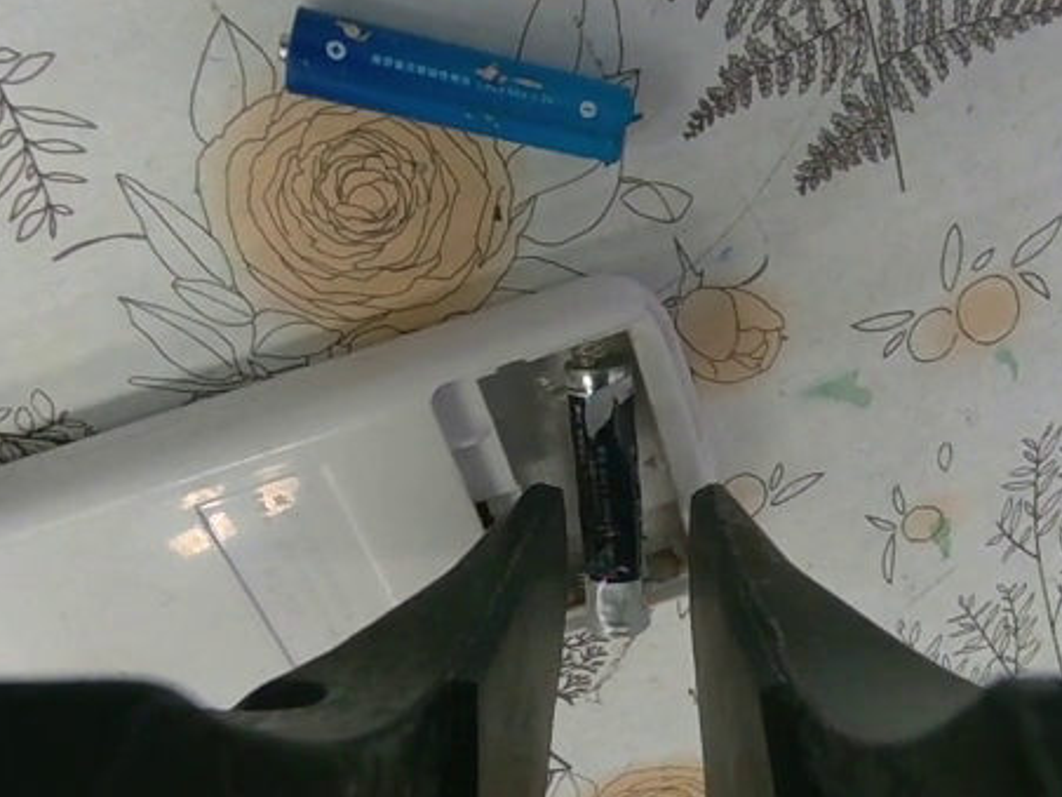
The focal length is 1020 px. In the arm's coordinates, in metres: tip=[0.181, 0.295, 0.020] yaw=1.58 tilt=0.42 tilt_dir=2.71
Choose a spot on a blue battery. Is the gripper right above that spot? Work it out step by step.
Blue battery: at (367, 67)
Where the gripper would land: (624, 503)
Offset right in the image ≈ -0.029 m
Offset up in the image ≈ 0.062 m
Image right, in the arm's axes = (cos(yaw), sin(yaw)) = (cos(1.58), sin(1.58)) = (-0.009, 1.000)
Image up, in the arm's axes = (-sin(yaw), cos(yaw)) = (-1.000, -0.009)
Move = offset right × image right + offset up × image up = -0.029 × (-0.009, 1.000) + 0.062 × (-1.000, -0.009) = (-0.062, -0.030) m
Target = tip + move = (0.181, 0.295) + (-0.062, -0.030) = (0.119, 0.265) m
Distance to move = √((-0.062)² + (-0.030)²) = 0.069 m
Lined up (within 0.02 m)? 0.069 ≥ 0.02, so no
